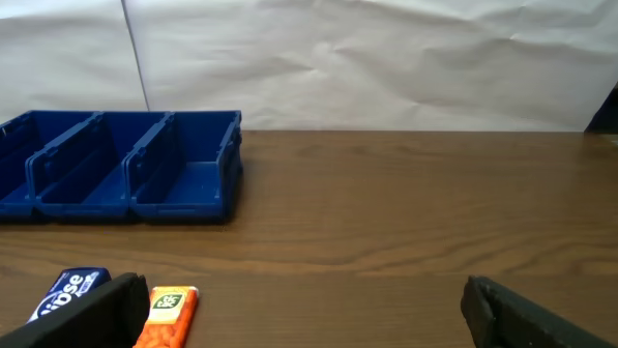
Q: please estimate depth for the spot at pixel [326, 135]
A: The spot at pixel [326, 135] is at a depth of 59.9 cm.
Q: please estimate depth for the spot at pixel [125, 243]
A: The spot at pixel [125, 243] is at a depth of 35.7 cm.
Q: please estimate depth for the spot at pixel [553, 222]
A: The spot at pixel [553, 222] is at a depth of 39.5 cm.
